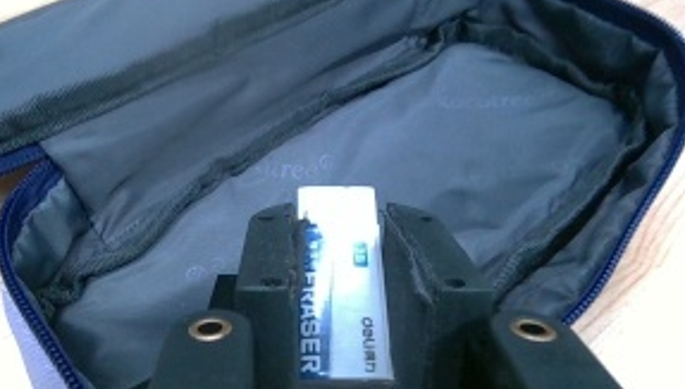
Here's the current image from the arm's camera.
### How far off is the point at (631, 251) from whoever took this picture, in cm? Leave out the unit.
19.2

### If I drew a straight line from the point at (414, 141) to the point at (571, 144), how long would it be, in cm? Leave out the unit.
5.5

### Tell me how far it is between the pencil case at pixel (500, 137) and the white eraser at pixel (340, 292). [cm] Leave out the unit.
12.1

### farther from camera: the white eraser at pixel (340, 292) than the pencil case at pixel (500, 137)?
no

### Find the depth of the point at (418, 352). [cm] Leave out the unit.
8.1

### distance from camera to the point at (414, 141), in cm? Leave out the unit.
19.6

